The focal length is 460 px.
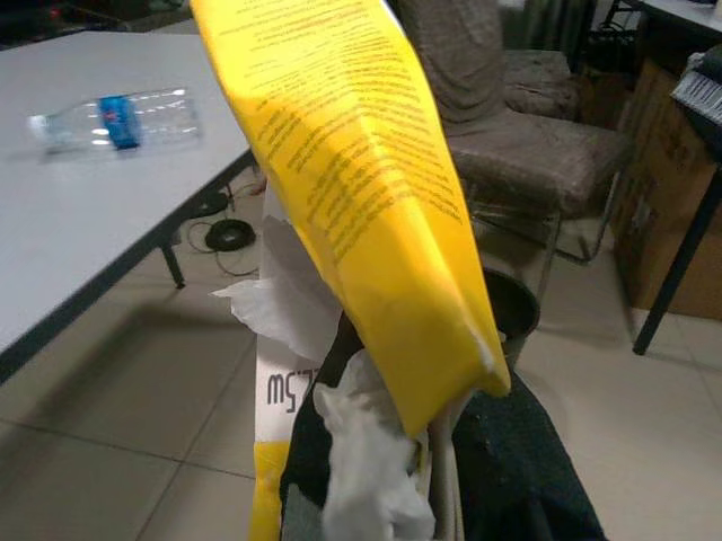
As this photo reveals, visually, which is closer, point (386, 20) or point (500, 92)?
point (386, 20)

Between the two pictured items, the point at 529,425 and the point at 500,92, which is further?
the point at 500,92

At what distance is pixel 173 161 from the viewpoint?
443 mm

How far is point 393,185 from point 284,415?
7.3 centimetres

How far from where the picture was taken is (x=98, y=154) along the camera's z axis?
46.3 centimetres

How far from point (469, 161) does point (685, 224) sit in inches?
20.01

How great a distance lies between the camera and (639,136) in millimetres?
1345

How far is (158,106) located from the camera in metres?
0.460

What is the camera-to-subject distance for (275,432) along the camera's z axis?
0.112m

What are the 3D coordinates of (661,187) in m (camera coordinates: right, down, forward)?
(0.724, -0.203, 1.125)

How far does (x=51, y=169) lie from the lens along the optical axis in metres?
0.442

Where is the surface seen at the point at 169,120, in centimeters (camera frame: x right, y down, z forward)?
(-19.9, -15.3, 46.6)

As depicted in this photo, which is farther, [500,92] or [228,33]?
[500,92]

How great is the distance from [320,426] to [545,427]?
33 mm

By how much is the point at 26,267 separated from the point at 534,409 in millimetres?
359

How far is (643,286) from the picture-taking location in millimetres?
1176

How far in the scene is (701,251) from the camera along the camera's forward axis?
107.4 centimetres

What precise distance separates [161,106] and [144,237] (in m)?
0.185

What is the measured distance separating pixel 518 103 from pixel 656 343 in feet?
2.541

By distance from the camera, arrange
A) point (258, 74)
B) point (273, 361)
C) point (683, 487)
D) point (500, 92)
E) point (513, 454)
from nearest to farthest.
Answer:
1. point (513, 454)
2. point (258, 74)
3. point (273, 361)
4. point (683, 487)
5. point (500, 92)

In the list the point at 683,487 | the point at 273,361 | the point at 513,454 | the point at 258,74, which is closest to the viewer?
the point at 513,454

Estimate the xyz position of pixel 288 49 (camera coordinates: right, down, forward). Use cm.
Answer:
(-1.5, -4.2, 8.7)

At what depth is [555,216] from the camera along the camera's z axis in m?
1.006
